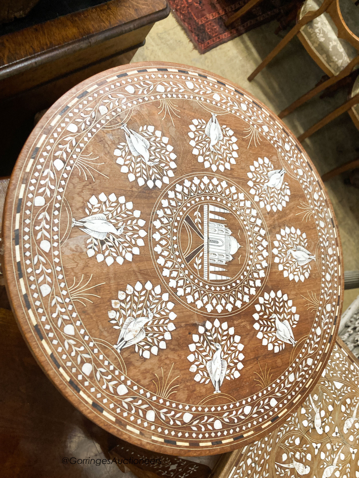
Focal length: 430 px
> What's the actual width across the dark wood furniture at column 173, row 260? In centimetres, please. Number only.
60.0
